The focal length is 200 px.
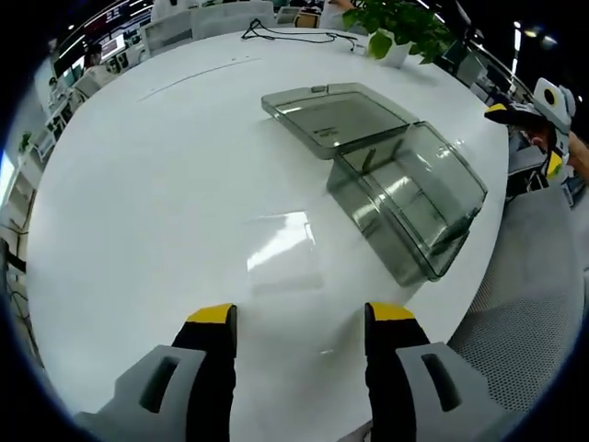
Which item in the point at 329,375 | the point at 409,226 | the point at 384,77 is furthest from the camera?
the point at 384,77

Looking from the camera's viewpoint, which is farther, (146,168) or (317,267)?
(146,168)

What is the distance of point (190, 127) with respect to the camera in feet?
0.635

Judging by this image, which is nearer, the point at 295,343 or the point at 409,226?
the point at 295,343

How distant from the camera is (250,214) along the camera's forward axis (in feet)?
0.493

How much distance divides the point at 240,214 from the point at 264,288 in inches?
2.41

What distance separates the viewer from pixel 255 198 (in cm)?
15.7

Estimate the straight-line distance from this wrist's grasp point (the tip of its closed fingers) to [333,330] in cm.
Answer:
2.7

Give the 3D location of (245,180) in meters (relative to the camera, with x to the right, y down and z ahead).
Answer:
(-0.047, -0.035, 0.164)

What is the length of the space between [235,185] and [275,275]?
0.085 m

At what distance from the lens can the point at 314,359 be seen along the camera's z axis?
107 mm

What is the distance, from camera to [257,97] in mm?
231

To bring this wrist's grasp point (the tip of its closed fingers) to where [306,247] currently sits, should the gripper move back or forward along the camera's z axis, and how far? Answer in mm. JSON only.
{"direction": "forward", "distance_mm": 27}

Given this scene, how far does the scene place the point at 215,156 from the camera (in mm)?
174

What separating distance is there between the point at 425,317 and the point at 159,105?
45.1cm

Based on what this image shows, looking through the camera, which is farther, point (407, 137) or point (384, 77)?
point (384, 77)

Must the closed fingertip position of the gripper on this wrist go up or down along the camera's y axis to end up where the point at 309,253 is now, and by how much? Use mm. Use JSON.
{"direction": "up", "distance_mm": 34}

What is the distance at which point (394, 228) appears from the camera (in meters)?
0.110

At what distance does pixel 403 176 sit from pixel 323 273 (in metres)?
0.140

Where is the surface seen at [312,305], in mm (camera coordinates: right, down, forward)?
(9, 59, 124)

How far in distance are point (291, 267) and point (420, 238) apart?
0.397 ft

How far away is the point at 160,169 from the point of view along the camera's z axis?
0.532 ft

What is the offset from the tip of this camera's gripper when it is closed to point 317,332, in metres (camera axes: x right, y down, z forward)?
(0.009, 0.018, 0.000)

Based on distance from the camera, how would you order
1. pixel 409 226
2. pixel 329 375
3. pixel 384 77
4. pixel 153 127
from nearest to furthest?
pixel 329 375
pixel 409 226
pixel 153 127
pixel 384 77

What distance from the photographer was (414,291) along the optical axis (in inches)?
5.22

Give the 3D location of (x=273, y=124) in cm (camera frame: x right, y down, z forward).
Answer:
(-2.9, -10.9, 20.2)

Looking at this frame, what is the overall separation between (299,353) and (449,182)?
0.241 m
